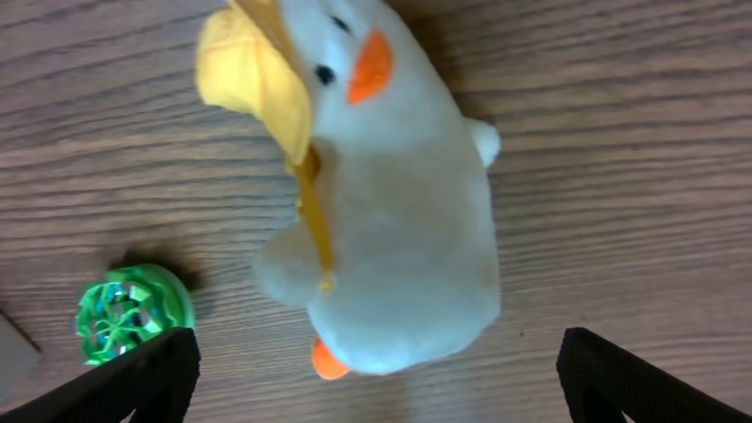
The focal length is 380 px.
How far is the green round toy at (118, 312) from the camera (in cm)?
17.0
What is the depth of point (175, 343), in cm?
8.6
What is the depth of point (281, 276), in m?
0.103
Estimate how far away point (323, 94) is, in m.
0.095
